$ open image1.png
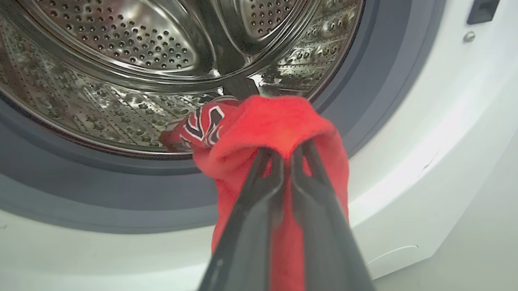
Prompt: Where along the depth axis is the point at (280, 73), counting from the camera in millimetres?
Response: 575 millimeters

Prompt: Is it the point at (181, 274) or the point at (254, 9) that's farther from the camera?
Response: the point at (254, 9)

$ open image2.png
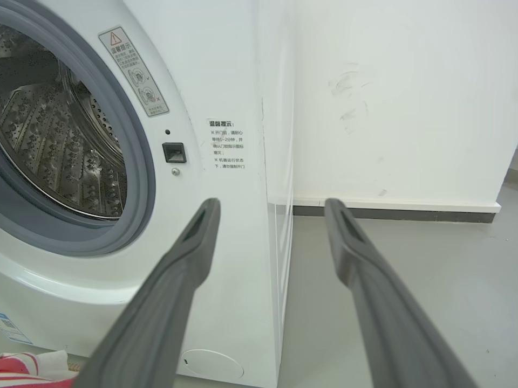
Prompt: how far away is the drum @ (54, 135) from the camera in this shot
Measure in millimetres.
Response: 632 millimeters

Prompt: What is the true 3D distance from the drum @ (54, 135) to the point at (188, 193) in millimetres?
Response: 542 millimeters

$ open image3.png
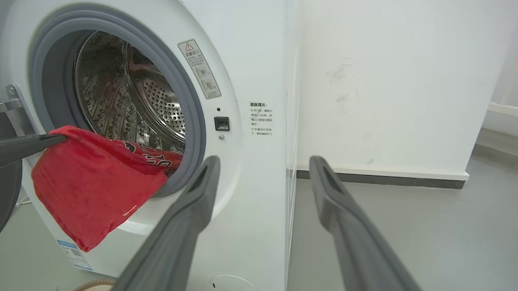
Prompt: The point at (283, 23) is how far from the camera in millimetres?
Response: 254 millimeters

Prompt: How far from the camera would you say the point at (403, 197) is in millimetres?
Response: 882 millimeters

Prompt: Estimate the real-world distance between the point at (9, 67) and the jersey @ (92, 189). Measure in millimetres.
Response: 306 millimeters

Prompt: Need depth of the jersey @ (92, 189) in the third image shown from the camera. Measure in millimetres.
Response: 305 millimeters

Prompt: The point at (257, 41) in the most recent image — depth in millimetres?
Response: 266 millimeters

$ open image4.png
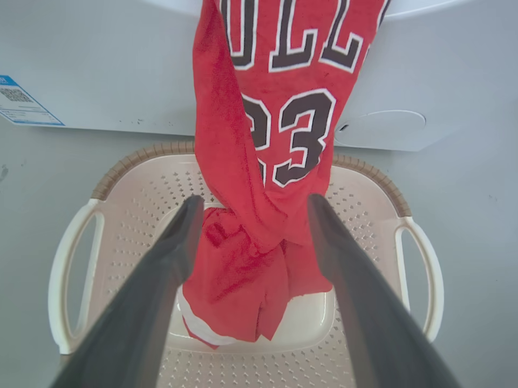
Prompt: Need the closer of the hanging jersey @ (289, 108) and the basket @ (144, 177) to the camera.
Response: the hanging jersey

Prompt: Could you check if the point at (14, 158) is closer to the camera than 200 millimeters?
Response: nope

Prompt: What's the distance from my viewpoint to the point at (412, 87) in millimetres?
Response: 260 millimeters

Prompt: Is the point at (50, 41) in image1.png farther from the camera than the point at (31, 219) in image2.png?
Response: yep

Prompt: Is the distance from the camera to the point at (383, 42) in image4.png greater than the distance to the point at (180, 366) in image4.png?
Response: nope

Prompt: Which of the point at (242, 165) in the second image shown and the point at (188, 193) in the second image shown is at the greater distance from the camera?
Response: the point at (188, 193) in the second image shown

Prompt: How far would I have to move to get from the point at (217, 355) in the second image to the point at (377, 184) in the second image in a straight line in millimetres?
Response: 691 millimeters

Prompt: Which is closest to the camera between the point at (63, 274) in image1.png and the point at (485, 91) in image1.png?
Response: the point at (485, 91) in image1.png

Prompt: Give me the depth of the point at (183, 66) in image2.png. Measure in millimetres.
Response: 215 millimeters

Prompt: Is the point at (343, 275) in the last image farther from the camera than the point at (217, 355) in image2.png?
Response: nope

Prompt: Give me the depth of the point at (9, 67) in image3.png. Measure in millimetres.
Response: 385 millimeters

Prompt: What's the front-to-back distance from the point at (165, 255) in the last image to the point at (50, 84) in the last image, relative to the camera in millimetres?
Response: 182 millimeters

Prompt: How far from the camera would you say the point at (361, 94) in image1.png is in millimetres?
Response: 248 millimeters

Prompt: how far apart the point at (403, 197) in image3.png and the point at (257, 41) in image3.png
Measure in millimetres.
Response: 904 millimeters

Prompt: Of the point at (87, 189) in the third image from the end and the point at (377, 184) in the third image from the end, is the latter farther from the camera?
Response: yep

